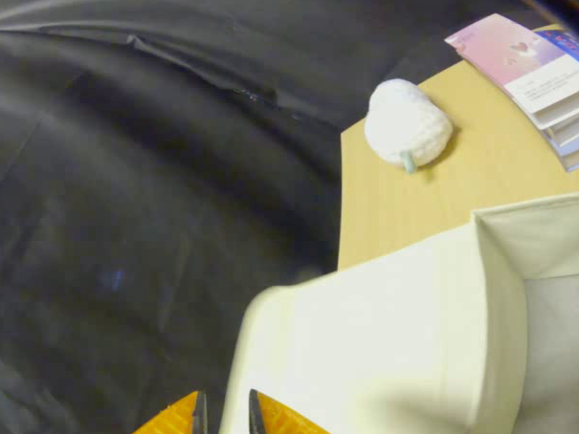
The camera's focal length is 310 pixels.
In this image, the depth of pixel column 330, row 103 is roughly 0.749 m.
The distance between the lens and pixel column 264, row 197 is 0.627 m.
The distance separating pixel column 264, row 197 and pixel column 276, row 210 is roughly 0.038 m.
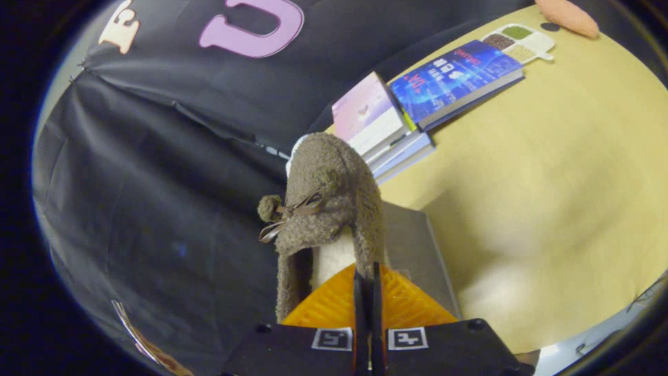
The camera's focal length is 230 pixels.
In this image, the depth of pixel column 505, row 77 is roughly 0.276 m.
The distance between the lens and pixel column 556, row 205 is 0.201 m.
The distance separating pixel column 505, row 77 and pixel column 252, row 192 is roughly 0.877 m.
